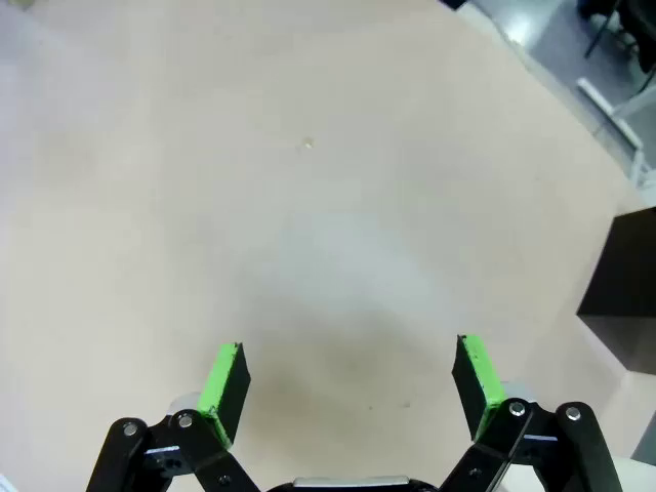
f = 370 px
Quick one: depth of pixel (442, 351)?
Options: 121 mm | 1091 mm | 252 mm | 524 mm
252 mm
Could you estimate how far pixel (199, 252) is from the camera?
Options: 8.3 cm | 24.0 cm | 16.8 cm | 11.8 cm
24.0 cm
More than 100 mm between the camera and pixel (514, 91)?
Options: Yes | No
Yes
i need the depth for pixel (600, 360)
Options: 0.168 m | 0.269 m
0.269 m
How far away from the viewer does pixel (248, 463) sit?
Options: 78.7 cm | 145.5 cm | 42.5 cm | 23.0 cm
23.0 cm
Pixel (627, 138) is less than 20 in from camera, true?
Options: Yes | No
No
